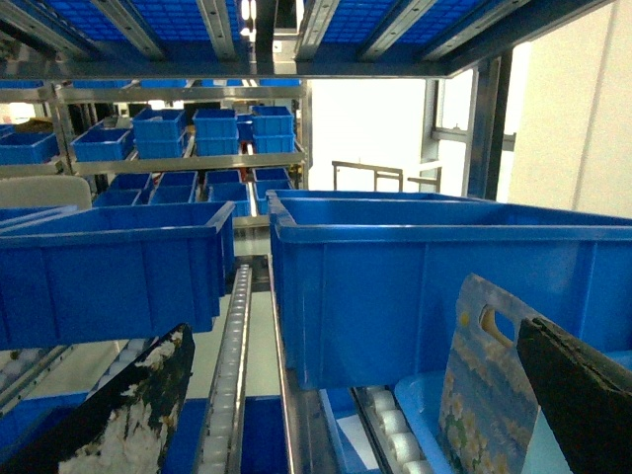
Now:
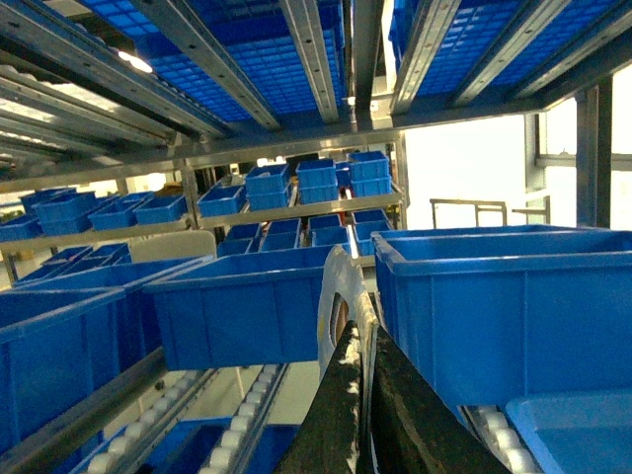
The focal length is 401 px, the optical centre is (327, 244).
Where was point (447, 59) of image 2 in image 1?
[359, 1]
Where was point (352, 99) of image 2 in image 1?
[251, 33]
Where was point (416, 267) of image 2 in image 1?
[306, 232]
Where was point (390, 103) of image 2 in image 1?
[295, 46]
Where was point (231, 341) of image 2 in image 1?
[86, 311]
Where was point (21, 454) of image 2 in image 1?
out of view
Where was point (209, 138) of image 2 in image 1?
[68, 57]
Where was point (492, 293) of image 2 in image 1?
[389, 266]
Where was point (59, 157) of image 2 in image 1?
out of view
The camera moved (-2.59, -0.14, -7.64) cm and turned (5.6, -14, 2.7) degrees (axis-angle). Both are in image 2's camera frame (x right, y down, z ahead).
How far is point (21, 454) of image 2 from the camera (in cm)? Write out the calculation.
In image 1: out of view, so can't triangulate
Estimated depth ~ 46.3 cm
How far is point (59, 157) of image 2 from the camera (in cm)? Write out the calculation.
In image 1: out of view, so can't triangulate
Estimated depth ~ 103.1 cm
